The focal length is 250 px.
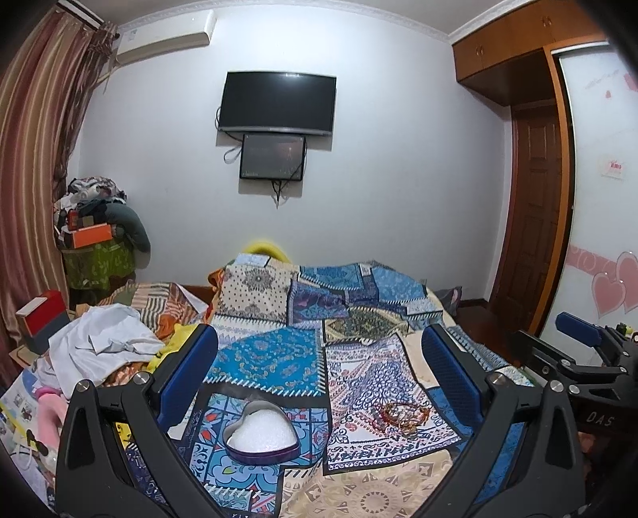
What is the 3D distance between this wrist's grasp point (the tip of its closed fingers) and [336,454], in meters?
0.214

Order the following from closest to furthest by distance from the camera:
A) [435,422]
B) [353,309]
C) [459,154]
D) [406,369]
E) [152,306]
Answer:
[435,422] → [406,369] → [353,309] → [152,306] → [459,154]

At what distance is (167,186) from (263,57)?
3.646 feet

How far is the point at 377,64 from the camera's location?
4.431 ft

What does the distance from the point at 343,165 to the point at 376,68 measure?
825 mm

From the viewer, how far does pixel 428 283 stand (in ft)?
6.181

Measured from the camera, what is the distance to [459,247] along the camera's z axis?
1841 millimetres

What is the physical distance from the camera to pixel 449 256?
1.848 meters

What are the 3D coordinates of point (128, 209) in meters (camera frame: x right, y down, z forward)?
(-1.234, -0.307, 1.205)

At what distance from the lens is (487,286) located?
2013 mm

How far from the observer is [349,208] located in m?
1.619

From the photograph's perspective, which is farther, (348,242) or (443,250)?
(443,250)

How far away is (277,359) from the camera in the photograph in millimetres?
439

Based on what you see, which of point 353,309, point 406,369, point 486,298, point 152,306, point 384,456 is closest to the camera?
point 384,456

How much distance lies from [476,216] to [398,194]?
806 millimetres

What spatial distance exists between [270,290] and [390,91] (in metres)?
1.609

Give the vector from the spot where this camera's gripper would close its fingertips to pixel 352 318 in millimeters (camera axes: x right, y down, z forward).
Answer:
(89, 132, 522)

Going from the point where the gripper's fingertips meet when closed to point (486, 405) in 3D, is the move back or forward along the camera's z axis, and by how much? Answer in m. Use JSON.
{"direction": "back", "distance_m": 0.072}

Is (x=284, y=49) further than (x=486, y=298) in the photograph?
No

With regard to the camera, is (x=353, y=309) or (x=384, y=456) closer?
(x=384, y=456)

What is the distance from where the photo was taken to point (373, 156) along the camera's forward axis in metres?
1.542

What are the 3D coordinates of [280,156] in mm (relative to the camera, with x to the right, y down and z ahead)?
(-242, -611, 1390)

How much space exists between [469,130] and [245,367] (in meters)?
2.217

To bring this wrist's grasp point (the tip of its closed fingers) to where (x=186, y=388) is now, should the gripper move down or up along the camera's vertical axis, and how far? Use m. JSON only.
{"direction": "down", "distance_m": 0.018}

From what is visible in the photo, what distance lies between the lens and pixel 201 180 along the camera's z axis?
4.657 feet

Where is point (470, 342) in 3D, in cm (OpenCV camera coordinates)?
(36.5, 20.8, 48.6)

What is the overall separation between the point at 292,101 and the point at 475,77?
58.33 inches
